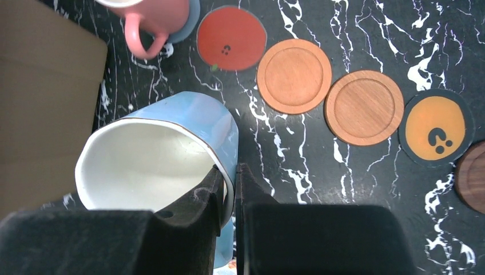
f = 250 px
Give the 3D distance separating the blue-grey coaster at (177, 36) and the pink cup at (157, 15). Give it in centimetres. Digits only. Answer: 7.2
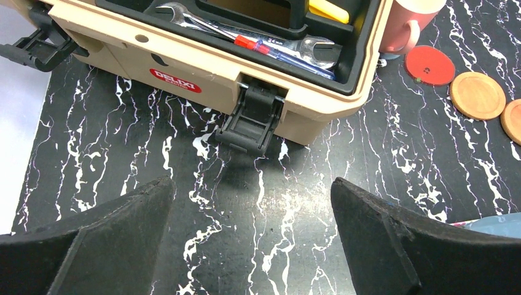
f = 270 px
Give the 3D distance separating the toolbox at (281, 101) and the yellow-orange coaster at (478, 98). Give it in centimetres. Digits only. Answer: 39.3
